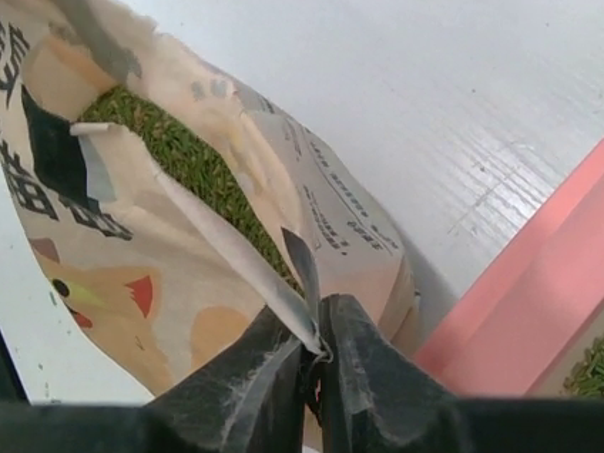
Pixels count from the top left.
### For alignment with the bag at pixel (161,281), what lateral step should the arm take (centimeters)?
5.0 cm left, approximately.

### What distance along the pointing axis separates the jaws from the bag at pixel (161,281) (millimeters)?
32 mm.

